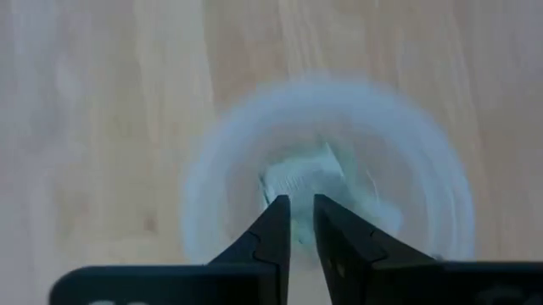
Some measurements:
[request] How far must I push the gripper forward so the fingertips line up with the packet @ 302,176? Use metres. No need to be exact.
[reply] Roughly 0.04 metres
